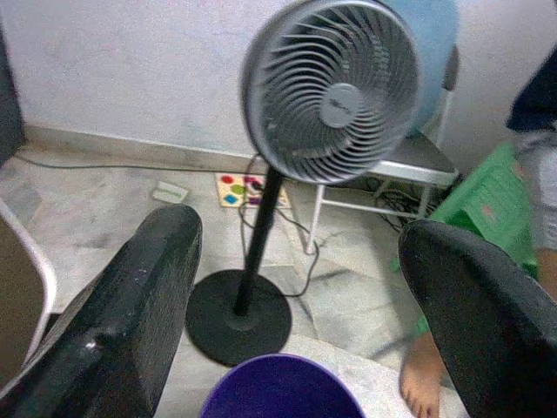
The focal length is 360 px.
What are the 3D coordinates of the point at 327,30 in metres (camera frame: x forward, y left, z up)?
(0.429, -0.057, 0.218)

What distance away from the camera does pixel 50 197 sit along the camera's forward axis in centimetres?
107.2

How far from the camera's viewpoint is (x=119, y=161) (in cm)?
127.1

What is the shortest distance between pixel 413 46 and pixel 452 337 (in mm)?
486

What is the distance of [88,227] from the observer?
1.03m

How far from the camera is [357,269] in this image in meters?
1.19

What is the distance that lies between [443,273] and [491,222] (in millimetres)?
982

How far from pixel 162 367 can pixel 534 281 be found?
7.6cm

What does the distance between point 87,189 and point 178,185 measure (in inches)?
11.32

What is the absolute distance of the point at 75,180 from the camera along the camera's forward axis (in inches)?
45.18

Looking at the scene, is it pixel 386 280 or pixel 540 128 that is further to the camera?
pixel 386 280

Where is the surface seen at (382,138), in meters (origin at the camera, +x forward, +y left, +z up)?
(0.528, -0.151, 0.106)

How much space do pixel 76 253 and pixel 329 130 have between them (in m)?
0.80

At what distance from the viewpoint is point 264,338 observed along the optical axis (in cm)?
90.1

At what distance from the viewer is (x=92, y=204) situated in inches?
43.16

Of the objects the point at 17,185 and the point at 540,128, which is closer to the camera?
the point at 540,128

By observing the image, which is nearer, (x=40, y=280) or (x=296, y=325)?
(x=40, y=280)

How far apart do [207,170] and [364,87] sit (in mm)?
970

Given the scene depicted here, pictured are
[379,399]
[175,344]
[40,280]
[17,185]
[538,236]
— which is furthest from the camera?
[17,185]

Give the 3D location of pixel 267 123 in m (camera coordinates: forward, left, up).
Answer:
(0.480, 0.018, 0.118)

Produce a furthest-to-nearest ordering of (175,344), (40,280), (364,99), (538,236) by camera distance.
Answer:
(538,236), (364,99), (40,280), (175,344)

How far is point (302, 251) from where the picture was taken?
1.18 meters

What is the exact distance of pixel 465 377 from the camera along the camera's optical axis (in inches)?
2.94
